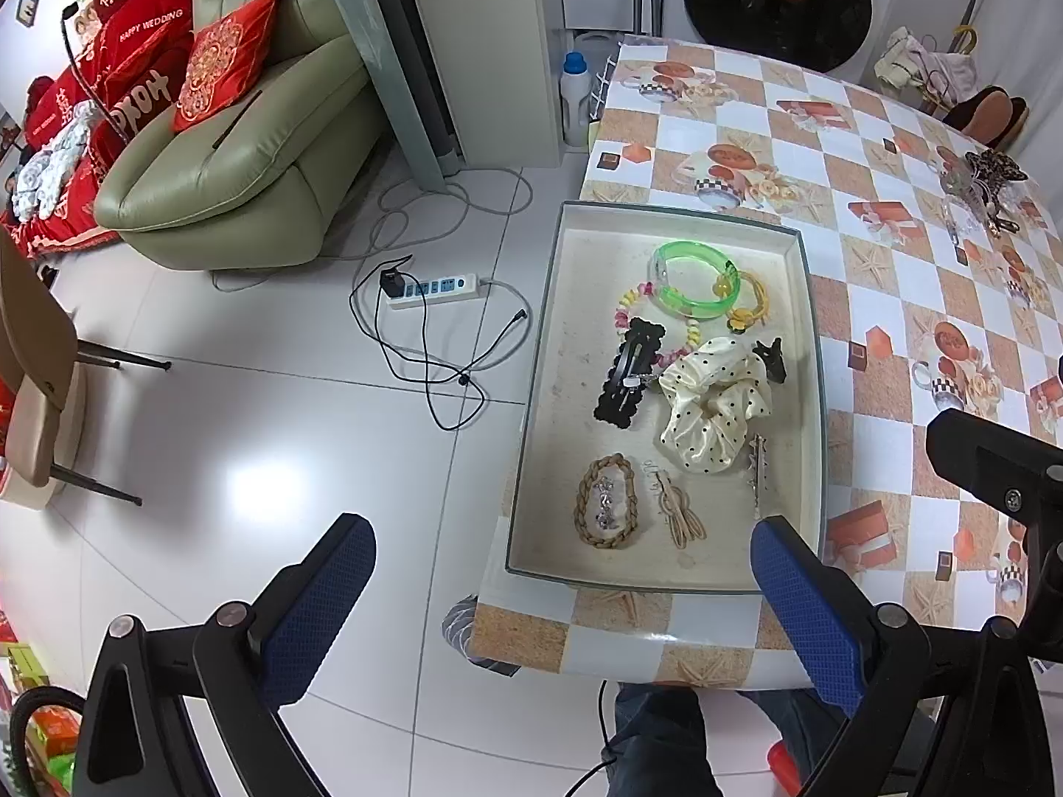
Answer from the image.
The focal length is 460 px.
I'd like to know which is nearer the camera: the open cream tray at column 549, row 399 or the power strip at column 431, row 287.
That's the open cream tray.
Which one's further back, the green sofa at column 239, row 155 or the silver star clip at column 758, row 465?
The green sofa lies farther out.
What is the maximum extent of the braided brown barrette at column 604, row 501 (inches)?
close to 2.5 inches
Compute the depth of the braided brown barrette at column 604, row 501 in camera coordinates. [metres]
I'd say 0.306 metres.
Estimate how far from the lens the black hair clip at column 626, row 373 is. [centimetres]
About 33.0 centimetres.
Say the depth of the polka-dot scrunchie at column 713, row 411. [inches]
About 11.9 inches.
